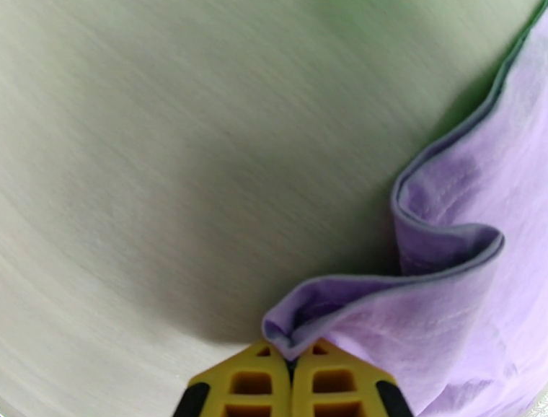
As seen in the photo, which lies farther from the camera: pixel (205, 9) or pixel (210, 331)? Pixel (210, 331) lies farther out.
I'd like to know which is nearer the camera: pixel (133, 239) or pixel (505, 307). It looks like pixel (133, 239) is nearer.
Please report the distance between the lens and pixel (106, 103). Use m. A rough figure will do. I'd say 0.06 m.
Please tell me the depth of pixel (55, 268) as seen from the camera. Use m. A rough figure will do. 0.08 m, roughly.
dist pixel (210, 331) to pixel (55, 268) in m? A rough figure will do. 0.06 m or so.
